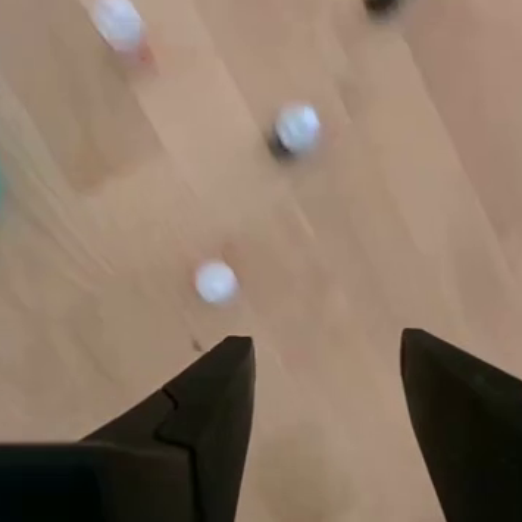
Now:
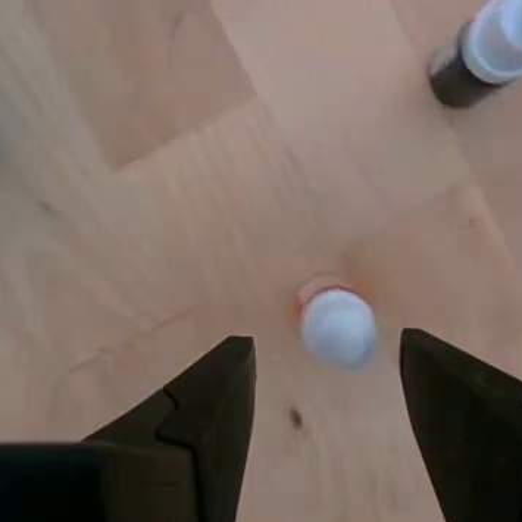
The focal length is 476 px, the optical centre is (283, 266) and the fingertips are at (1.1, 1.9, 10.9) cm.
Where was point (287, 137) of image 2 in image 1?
[186, 176]
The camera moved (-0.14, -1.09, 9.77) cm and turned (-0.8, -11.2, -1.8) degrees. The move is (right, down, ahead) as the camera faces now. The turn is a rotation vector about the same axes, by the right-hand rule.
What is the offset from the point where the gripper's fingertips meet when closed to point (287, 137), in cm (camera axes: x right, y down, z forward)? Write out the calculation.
Same point in image 1: (186, 176)
Lens distortion: small
Without the rotation = (186, 176) rotated by (0.8, 11.2, 1.8) degrees = (283, 169)
Shift in y = 169 - 137 = 32 px
Pixels from centre = 169 - 266 = -97 px
Depth = (focal length * move down - pixels from centre * move ahead) / shift = (476 * (-1.09) - (-97) * 9.77) / 32 = (-518.84 - (-947.69)) / 32 = 428.85 / 32 = 13.4 cm
Right of the camera = (x - centre x) * depth / focal length = (287 - 283) * 13.4 / 476 = 0.1 cm
Down from the camera = (y - centre y) * depth / focal length = (137 - 266) * 13.4 / 476 = -3.6 cm
From the fingertips = (right, down, depth) - fingertips = (0.1, -3.6, 13.4) - (1.1, 1.9, 10.9) = (-1.0, -5.5, 2.5) cm
If I closed now, would that point be between the fingertips? no
